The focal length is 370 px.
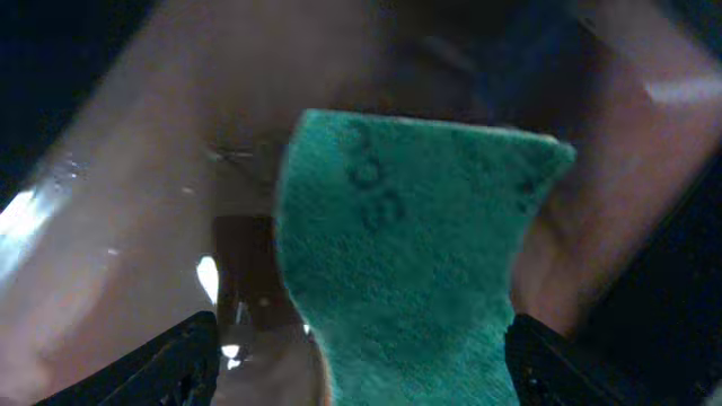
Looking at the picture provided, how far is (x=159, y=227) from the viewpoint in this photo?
110mm

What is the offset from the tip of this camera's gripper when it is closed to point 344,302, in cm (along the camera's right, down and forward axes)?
(-0.5, -0.2, 2.4)

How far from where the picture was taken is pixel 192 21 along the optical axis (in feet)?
0.342

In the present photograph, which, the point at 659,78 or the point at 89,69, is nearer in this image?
the point at 89,69

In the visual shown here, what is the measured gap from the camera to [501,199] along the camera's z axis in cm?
12.1

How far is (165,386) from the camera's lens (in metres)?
0.072

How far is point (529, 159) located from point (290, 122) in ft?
0.257

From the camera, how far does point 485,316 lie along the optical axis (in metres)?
0.125

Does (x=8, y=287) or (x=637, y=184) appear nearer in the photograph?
(x=8, y=287)

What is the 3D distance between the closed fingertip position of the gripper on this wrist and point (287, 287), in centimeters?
3.3

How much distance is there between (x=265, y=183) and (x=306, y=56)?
0.040m

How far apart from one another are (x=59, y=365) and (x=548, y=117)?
17.4cm

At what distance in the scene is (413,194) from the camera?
11.7 cm

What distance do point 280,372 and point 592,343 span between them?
112 millimetres

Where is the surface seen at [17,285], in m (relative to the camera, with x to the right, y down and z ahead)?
(-0.103, 0.024, 0.107)

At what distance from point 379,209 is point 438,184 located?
0.067ft

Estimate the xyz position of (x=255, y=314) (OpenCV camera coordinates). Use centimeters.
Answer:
(-3.5, 3.5, 11.7)

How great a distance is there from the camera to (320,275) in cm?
11.7

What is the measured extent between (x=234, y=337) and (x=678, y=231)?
15.9cm

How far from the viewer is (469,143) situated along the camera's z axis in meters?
0.117

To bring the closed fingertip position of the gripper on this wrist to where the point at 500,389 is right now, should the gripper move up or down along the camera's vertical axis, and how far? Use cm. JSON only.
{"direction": "down", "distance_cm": 3.0}

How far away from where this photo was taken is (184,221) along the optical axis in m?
0.111

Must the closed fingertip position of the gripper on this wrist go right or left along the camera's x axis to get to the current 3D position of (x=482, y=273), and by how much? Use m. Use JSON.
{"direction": "right", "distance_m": 0.041}

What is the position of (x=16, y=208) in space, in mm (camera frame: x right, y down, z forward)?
(-100, 1, 104)
